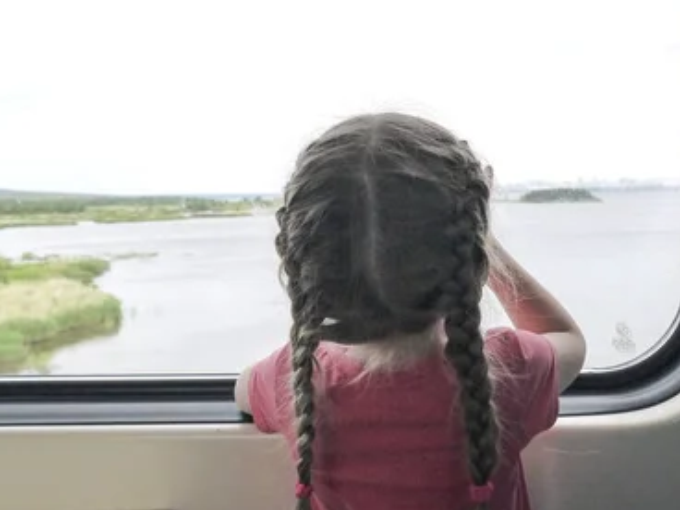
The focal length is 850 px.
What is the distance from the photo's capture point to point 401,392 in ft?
3.34

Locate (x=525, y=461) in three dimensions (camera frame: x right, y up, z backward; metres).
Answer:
(0.28, -0.31, -1.26)

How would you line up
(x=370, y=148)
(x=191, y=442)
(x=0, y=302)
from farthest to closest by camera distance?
1. (x=0, y=302)
2. (x=191, y=442)
3. (x=370, y=148)

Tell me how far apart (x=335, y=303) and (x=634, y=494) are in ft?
1.99

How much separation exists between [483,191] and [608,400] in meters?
0.53

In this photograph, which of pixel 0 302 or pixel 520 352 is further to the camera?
pixel 0 302

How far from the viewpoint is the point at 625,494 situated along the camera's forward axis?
1.25 m

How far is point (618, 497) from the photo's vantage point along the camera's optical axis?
1253mm

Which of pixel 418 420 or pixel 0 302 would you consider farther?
pixel 0 302

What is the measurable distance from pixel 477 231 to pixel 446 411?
22cm

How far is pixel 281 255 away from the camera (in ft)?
3.30

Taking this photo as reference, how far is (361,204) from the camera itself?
3.12ft

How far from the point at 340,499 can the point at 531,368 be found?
0.29m

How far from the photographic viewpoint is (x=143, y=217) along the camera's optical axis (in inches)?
59.1

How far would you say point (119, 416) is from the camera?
1.38 m

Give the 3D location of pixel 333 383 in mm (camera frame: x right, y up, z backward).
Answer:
(-8, -159, -1047)

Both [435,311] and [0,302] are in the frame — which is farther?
[0,302]

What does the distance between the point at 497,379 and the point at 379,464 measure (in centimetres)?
18

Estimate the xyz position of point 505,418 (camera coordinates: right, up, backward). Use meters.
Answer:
(0.21, -0.20, -1.05)

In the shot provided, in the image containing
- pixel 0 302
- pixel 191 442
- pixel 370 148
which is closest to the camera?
pixel 370 148

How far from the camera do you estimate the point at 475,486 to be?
3.21 feet

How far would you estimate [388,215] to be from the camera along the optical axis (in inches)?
37.0

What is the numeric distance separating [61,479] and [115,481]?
86mm
